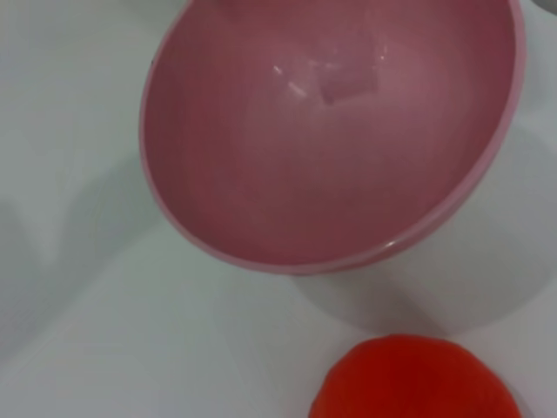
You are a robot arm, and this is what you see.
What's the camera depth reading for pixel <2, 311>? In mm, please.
318
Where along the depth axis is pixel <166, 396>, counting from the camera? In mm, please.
266
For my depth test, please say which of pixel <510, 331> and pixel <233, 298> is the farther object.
pixel <233, 298>
